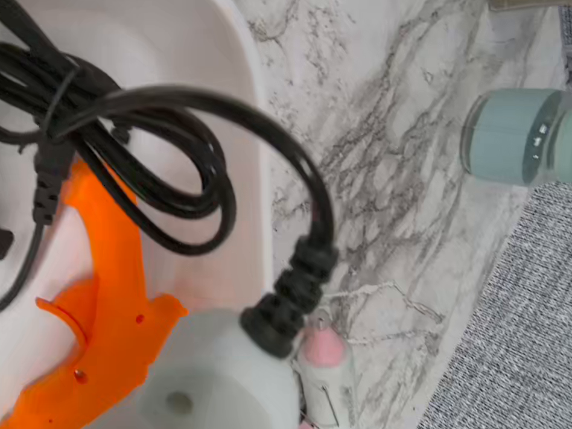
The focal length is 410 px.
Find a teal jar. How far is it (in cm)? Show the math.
Pixel: (535, 136)
Edge pixels: (545, 182), (550, 89)
Size in pixels = √((550 − 545)² + (182 − 89)²) = 93 px
True size ≈ 7.8 cm
Depth = focal length × true size ÷ size in pixels = 410 × 7.8 ÷ 93 = 34.4 cm
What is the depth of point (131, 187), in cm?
12.5
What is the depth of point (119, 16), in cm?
15.8
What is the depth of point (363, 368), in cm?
41.0
